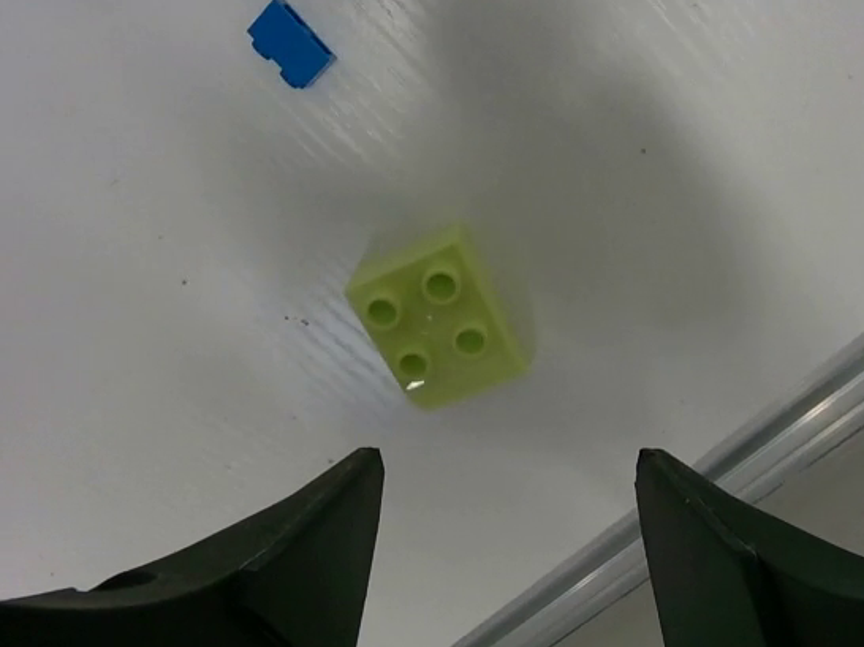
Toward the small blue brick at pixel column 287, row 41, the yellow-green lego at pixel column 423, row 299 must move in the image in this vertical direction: up.
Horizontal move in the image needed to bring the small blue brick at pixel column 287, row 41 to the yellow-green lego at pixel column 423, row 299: right.
